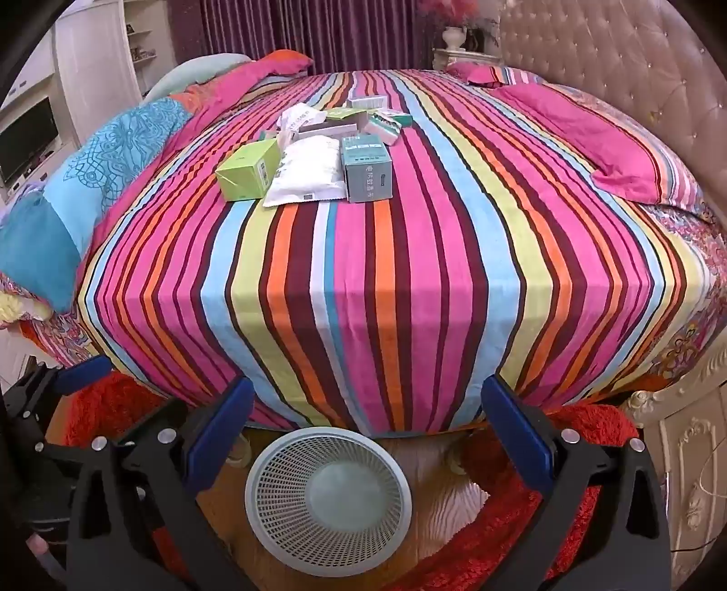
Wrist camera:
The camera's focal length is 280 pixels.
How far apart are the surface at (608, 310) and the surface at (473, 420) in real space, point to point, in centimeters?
Straight line: 26.5 cm.
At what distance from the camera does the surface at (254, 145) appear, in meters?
Somewhere near 0.311 m.
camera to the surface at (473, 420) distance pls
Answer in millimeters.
Maybe 389 mm.
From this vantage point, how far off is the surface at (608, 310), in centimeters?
22.0 cm or so.
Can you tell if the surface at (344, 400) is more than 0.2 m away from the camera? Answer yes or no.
Yes
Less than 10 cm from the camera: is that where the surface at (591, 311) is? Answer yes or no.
No
